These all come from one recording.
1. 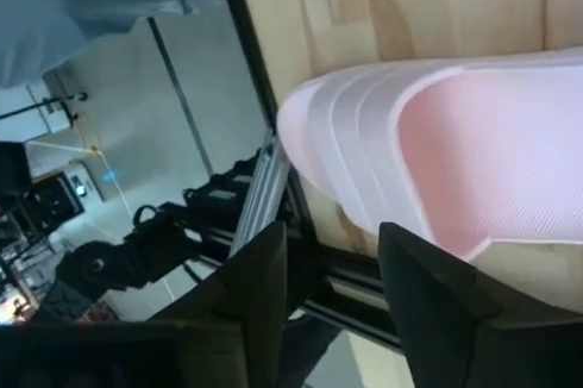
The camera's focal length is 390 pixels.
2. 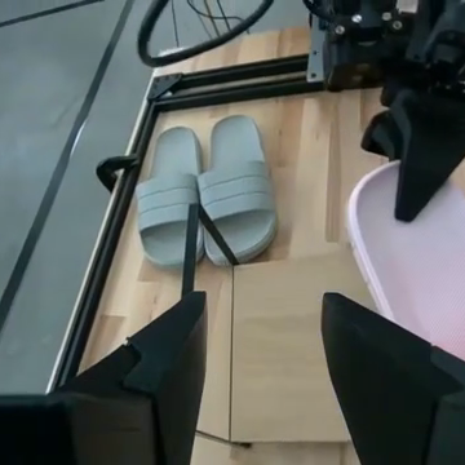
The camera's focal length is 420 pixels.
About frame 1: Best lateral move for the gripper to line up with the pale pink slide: right.
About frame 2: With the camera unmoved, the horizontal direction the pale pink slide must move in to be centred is left.
